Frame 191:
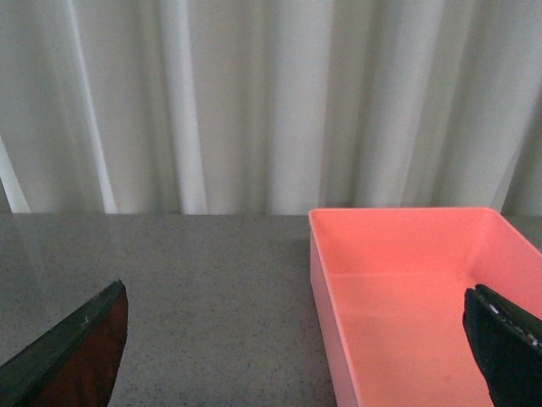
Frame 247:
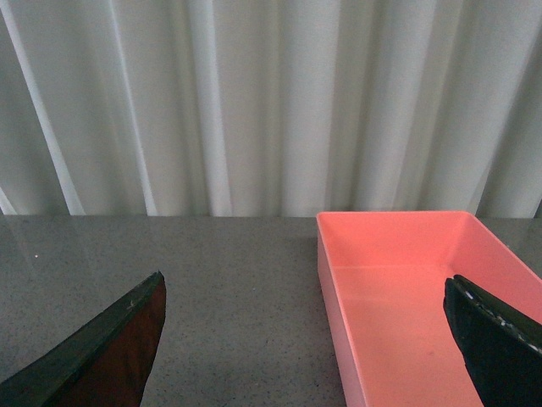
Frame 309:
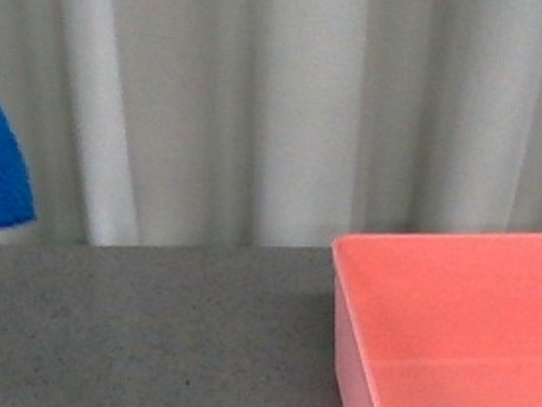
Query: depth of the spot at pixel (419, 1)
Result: 65.6 cm.
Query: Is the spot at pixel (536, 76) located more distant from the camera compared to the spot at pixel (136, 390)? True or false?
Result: True.
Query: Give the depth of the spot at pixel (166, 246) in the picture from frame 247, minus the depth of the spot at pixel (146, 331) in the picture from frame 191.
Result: 15.5 cm.
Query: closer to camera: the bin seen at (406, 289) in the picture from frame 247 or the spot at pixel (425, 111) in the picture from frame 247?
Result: The bin seen at (406, 289) in the picture from frame 247.
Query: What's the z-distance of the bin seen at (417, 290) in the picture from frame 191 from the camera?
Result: 55.1 cm.
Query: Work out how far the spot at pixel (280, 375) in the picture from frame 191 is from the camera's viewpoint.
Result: 43.2 cm.
